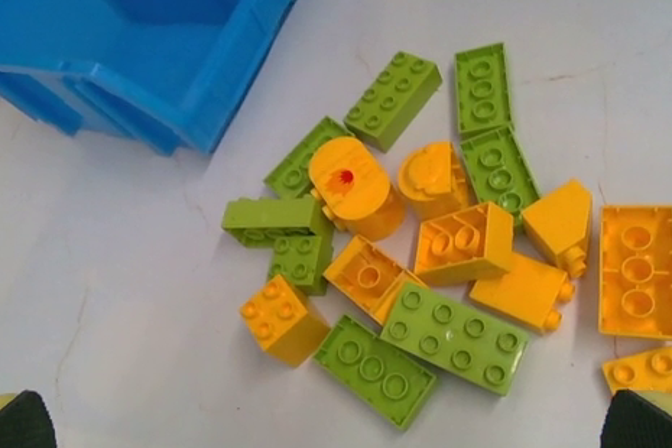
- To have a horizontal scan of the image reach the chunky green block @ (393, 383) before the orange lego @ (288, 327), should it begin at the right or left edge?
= right
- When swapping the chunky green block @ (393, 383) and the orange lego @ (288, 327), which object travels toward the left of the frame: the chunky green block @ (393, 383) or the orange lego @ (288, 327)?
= the chunky green block
